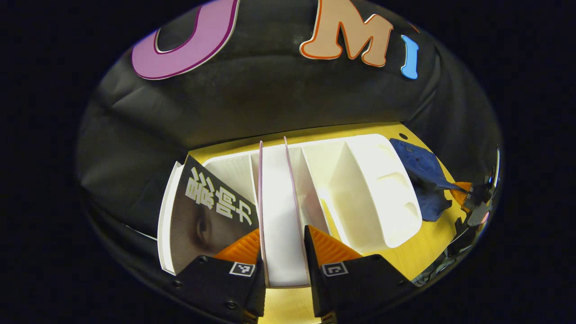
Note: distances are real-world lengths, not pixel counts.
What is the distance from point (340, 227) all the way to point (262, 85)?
412 mm

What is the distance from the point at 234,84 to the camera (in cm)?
24.3

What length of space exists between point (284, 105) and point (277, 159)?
0.237m

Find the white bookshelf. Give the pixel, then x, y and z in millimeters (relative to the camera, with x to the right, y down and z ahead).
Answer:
[373, 198], at (134, 59, 190)

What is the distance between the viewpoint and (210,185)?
0.159 m

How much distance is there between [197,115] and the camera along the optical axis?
0.936 feet

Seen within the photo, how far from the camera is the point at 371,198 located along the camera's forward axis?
0.193 metres

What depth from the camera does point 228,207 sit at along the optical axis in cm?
17.9

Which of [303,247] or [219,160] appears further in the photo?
[219,160]

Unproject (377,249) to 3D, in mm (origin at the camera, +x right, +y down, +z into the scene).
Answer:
(154, 164, 170)

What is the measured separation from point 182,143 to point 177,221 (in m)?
0.376

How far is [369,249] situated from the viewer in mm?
193

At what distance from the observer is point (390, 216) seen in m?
0.177

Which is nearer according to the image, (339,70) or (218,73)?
(218,73)

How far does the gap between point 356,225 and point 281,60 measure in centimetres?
40.6

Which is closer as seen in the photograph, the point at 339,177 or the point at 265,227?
the point at 265,227

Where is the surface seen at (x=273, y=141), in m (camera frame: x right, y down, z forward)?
(-0.047, -0.091, 0.488)

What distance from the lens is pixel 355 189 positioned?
0.238 metres
